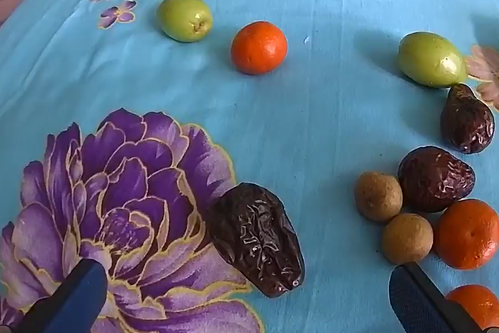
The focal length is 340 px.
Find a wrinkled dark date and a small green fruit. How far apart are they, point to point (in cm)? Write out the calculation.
Wrinkled dark date: pixel (250, 228), depth ≈ 14.7 cm
Small green fruit: pixel (431, 60), depth ≈ 19.0 cm
Difference across the image ≈ 15.2 cm
Depth difference = 19.0 - 14.7 = 4.3 cm
Total distance = √(difference across the image² + depth difference²) = √(15.2² + 4.3²) = 15.8 cm
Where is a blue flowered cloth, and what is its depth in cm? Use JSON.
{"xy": [89, 135], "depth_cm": 21.8}
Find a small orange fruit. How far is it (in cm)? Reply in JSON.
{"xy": [481, 303], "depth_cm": 11.6}
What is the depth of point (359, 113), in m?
0.203
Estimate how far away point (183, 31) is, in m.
0.249
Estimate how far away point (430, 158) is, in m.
0.153
